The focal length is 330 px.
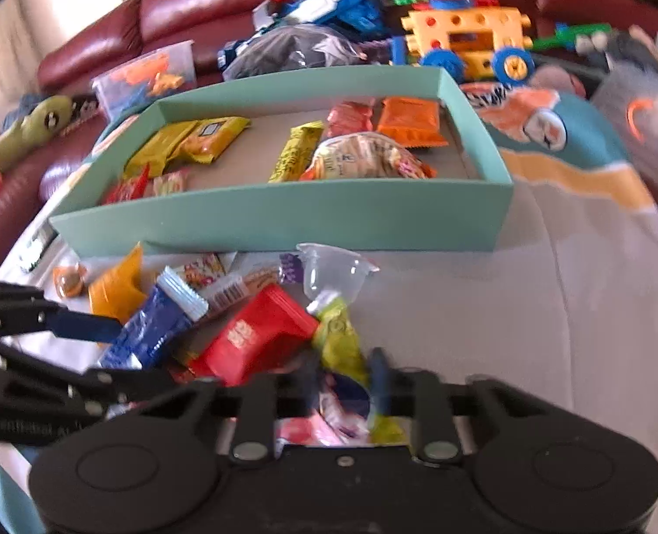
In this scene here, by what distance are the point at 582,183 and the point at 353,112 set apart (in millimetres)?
256

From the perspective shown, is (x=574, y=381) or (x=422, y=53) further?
(x=422, y=53)

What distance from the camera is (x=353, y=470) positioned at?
5.0 cm

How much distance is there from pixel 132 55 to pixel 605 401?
1628 mm

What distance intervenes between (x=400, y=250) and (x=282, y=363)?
0.350ft

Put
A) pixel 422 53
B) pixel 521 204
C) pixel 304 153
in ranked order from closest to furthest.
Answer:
pixel 521 204 < pixel 304 153 < pixel 422 53

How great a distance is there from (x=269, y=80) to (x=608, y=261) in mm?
398

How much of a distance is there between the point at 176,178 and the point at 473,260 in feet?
0.890

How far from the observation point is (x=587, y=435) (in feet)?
0.149

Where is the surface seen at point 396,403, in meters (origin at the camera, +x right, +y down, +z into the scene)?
(0.019, 0.038, 0.084)

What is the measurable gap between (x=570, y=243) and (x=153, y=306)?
0.983 ft

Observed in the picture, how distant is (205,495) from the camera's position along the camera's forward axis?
1.61 inches

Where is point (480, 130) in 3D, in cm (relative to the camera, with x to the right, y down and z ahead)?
(11.4, -10.6, 21.3)

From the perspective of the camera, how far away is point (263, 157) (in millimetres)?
310

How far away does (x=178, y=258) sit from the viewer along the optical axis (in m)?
0.239

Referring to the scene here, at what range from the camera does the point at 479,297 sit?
7.28 inches

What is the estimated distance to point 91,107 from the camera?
3.358 feet

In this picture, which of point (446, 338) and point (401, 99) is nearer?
point (446, 338)

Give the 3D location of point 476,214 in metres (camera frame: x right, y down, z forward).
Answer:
(0.089, -0.033, 0.182)

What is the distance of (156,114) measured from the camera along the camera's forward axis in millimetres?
365

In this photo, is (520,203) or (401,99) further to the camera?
(401,99)

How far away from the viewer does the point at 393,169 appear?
209 millimetres

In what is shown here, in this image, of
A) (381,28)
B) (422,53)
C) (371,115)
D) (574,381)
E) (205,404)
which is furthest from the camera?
(381,28)
